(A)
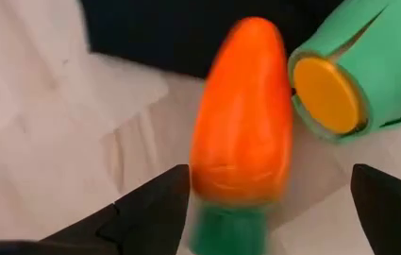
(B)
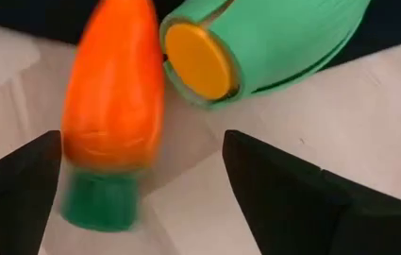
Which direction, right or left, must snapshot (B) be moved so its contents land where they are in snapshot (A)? right
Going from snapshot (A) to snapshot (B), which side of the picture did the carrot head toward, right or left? left
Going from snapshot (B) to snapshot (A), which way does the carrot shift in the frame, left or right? right
